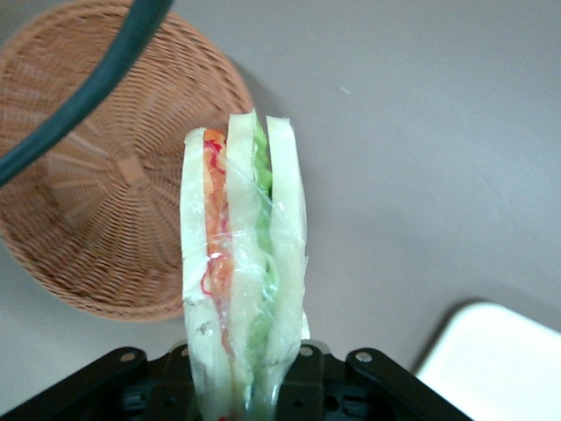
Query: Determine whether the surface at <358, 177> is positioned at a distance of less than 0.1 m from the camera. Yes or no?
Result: No.
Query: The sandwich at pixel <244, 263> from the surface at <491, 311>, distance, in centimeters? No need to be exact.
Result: Roughly 32 cm.
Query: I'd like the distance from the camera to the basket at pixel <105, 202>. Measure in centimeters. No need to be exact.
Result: Roughly 36 cm.
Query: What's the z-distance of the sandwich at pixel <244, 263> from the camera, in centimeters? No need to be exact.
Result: Roughly 10 cm.
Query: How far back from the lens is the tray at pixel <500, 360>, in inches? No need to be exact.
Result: Roughly 13 in.
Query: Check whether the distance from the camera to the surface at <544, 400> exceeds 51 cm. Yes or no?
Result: No.
